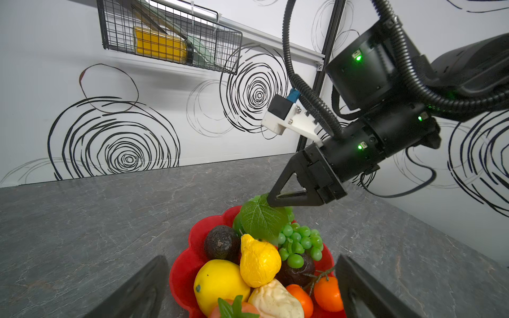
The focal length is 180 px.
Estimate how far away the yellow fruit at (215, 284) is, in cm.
21.8
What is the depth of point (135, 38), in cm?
32.1
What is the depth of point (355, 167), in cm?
20.9
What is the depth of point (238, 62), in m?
0.447
